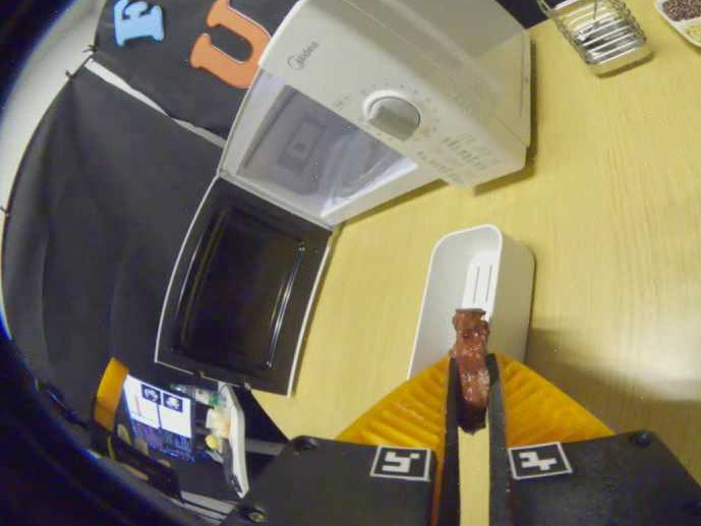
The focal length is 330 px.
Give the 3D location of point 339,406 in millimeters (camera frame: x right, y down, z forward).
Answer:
(-31, 225, 421)

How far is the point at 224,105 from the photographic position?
97.5cm

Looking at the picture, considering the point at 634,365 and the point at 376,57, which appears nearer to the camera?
the point at 634,365

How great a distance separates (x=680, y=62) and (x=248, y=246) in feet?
2.067

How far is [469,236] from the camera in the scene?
248 millimetres

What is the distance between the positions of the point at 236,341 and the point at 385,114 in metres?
0.463

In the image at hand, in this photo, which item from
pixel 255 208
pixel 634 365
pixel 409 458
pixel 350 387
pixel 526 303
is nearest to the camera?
pixel 409 458

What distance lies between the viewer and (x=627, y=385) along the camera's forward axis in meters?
0.132

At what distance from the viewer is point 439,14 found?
191 millimetres

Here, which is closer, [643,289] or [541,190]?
[643,289]

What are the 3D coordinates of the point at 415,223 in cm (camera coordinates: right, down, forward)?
(8.3, -5.8, 41.0)

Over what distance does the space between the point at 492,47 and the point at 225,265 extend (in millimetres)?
499

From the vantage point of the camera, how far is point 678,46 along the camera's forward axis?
11.7 cm

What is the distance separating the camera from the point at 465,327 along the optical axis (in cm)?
14.2

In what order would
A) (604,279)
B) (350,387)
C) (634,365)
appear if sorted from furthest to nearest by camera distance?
(350,387)
(604,279)
(634,365)

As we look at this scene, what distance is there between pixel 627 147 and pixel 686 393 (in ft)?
0.718

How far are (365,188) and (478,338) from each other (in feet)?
1.202

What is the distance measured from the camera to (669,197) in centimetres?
13.4

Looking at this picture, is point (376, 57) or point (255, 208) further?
point (255, 208)

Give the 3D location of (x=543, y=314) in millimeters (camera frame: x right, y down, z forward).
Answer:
(138, 47, 207)

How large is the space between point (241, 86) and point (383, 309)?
36.58 inches

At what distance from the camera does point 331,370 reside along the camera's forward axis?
46.9 centimetres

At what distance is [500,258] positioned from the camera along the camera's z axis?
201mm
